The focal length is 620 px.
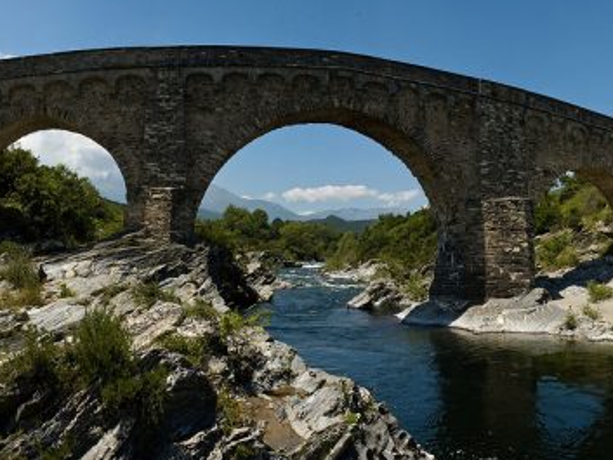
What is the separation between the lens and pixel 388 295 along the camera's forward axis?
105ft

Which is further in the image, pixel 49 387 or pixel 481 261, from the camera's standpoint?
pixel 481 261

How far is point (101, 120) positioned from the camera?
21.1 m

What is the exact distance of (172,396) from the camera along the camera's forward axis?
733 cm

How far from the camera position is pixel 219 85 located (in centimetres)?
2153

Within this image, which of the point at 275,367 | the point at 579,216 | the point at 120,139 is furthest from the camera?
the point at 579,216

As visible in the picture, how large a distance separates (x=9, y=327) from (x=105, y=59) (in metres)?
13.5

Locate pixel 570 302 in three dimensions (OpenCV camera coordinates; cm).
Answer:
(1064, 294, 2429)

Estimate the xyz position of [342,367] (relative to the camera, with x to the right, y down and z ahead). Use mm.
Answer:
(1030, 3830, 17209)

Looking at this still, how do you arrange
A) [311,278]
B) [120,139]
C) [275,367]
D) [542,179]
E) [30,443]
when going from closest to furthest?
[30,443], [275,367], [120,139], [542,179], [311,278]

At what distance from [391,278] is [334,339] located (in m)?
18.3

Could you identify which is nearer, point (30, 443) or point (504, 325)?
point (30, 443)

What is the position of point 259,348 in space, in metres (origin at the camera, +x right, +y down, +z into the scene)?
(-0.81, 2.07, 10.89)

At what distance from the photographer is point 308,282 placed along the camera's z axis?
53.9m

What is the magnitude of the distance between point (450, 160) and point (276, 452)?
1871cm

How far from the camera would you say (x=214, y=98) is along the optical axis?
21.5 metres

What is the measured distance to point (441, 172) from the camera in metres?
24.6

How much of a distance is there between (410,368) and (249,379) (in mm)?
7975

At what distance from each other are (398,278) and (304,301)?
596cm

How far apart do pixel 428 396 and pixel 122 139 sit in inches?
520

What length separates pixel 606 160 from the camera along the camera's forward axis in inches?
1124

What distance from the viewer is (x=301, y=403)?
9158mm
